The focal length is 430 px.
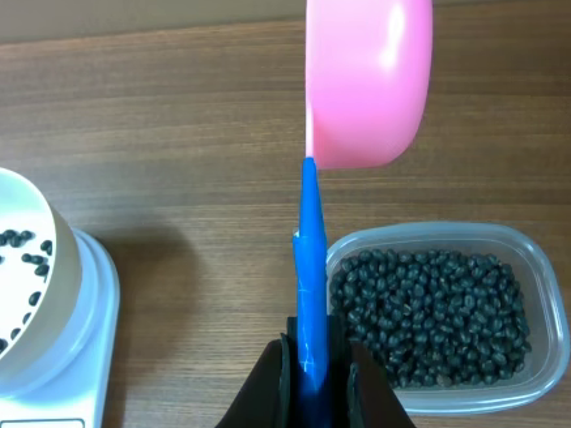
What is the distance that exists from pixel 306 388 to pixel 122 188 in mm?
390

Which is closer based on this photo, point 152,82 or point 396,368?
point 396,368

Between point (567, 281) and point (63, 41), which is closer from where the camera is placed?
point (567, 281)

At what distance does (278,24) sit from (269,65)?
0.200 ft

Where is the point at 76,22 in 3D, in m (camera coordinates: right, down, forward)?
(-0.243, -0.224, 0.508)

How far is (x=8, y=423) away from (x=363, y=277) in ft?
0.949

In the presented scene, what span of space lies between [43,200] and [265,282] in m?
0.178

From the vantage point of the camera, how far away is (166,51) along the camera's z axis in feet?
1.612

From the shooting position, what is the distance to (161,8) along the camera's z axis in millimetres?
484

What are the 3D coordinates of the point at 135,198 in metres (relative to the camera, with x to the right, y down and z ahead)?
(-0.144, -0.015, 0.422)

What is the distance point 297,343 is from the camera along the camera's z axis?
3.33 inches

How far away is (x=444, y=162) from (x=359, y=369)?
34.7 centimetres

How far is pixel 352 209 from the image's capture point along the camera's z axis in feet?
1.254

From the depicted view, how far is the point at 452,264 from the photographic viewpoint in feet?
0.974

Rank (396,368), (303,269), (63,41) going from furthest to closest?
(63,41) > (396,368) > (303,269)

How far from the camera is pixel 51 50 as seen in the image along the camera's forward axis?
0.520 m

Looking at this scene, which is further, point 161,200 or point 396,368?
point 161,200

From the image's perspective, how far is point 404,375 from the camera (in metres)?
0.285

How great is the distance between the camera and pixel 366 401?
0.066 meters

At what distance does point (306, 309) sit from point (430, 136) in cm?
35.4

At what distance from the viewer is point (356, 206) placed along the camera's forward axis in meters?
0.383

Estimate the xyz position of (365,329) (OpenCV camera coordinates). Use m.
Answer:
(0.056, 0.080, 0.292)

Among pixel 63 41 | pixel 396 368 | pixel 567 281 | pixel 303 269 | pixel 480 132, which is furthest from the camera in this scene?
pixel 63 41
